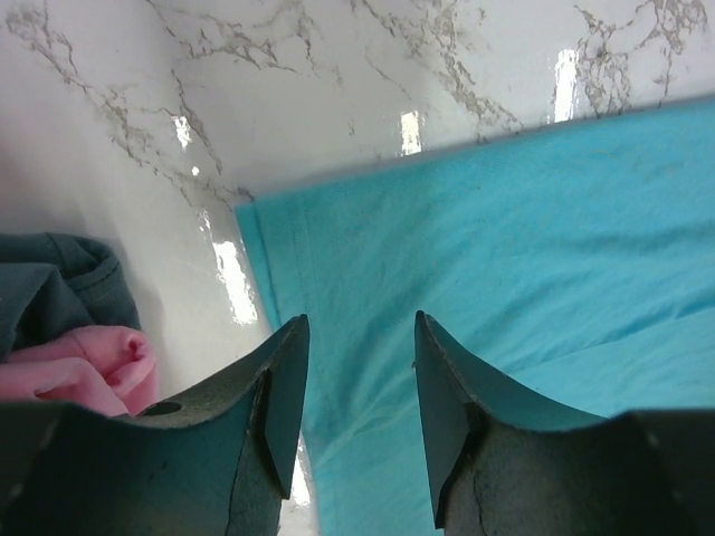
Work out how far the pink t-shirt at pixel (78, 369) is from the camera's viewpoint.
14.0 cm
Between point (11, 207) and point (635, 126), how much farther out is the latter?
4.8 cm
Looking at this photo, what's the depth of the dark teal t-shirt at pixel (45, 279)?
13.7 cm
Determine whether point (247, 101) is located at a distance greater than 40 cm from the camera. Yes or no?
no
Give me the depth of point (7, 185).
15.1 cm
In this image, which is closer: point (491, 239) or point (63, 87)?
point (63, 87)
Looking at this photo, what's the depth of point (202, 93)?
15.3 cm
